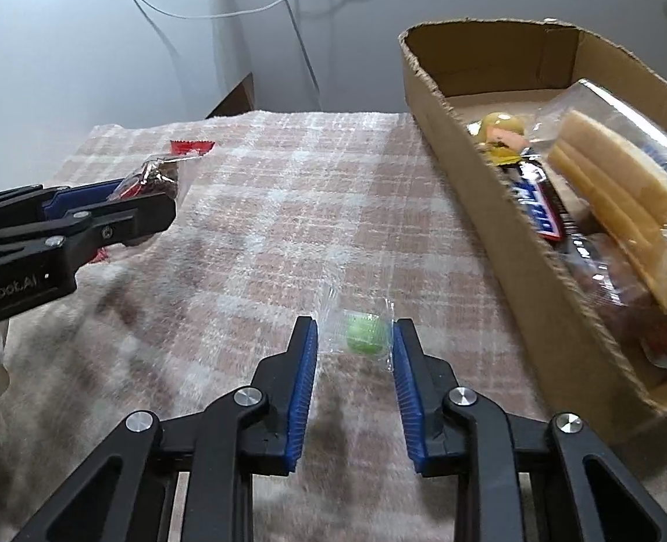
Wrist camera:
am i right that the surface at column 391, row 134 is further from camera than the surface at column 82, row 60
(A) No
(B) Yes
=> A
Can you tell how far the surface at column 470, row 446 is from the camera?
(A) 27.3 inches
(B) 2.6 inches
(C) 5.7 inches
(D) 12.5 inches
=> B
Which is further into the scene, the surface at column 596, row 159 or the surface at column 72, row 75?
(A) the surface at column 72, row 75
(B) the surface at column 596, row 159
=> A
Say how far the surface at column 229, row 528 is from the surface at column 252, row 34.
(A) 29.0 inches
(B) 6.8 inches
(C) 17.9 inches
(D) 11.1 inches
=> A
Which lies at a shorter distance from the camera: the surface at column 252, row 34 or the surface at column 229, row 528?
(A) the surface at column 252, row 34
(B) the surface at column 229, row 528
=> B
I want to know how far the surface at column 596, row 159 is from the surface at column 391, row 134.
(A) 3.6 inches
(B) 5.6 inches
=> B
